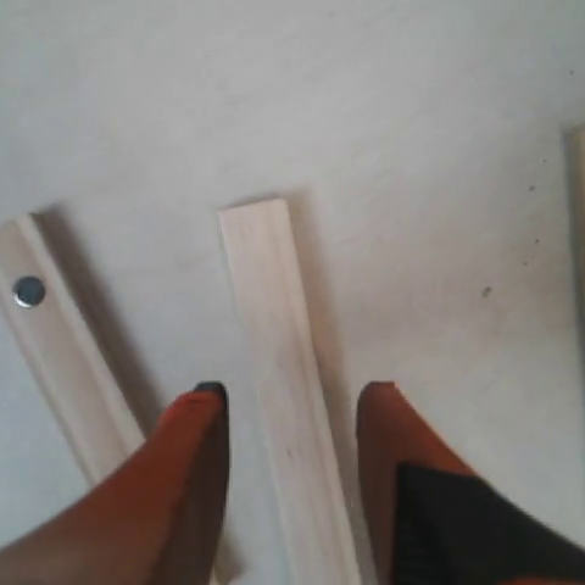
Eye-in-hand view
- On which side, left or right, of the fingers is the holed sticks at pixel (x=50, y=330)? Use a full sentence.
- Aligning the TCP with the holed sticks at pixel (x=50, y=330) requires a shift to the left.
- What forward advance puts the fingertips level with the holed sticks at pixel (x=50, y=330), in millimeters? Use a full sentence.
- Depth-wise, along the approach, the holed sticks at pixel (x=50, y=330) lies in front of the fingers by 36 mm.
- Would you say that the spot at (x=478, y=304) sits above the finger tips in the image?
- Yes.
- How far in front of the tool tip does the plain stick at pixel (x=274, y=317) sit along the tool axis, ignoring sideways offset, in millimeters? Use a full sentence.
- The forward offset of the plain stick at pixel (x=274, y=317) from the gripper's fingertips along the approach axis is 40 mm.
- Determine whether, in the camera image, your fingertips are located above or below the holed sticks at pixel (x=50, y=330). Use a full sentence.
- In the camera image, the fingertips are below the holed sticks at pixel (x=50, y=330).
